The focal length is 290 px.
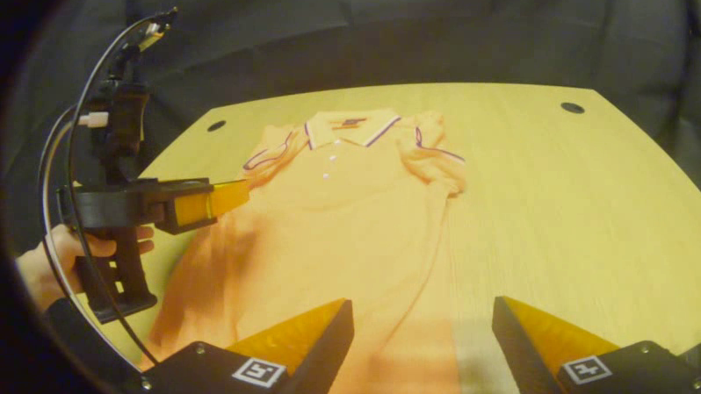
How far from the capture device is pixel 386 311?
234 millimetres

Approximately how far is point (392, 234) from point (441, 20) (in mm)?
573

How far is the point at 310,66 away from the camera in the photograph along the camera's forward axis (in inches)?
26.55

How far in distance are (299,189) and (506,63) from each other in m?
0.580

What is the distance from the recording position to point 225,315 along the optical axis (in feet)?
0.847

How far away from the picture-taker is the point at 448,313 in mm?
220

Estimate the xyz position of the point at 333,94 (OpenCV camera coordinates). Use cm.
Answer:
(-5.3, -28.4, 65.5)

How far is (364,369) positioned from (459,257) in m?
0.156

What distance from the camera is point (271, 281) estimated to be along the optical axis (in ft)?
0.932

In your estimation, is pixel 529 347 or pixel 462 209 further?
pixel 462 209

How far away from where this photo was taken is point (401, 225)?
1.000 feet

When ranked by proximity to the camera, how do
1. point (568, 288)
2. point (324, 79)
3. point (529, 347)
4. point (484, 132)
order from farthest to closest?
point (324, 79), point (484, 132), point (568, 288), point (529, 347)

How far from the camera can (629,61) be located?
1.153ft

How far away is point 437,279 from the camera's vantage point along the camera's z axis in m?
0.248

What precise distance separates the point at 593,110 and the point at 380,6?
56.5cm

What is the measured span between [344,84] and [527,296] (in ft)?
2.230

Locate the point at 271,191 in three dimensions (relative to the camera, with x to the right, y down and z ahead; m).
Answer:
(-0.116, -0.008, 0.397)

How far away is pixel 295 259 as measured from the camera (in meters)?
0.301

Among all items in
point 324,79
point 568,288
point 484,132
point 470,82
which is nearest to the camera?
point 568,288

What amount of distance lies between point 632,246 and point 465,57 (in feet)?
1.926

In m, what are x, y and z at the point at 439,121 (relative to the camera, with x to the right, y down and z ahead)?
(0.141, -0.140, 0.423)

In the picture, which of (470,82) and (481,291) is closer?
(481,291)

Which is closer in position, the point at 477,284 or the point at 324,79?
the point at 477,284
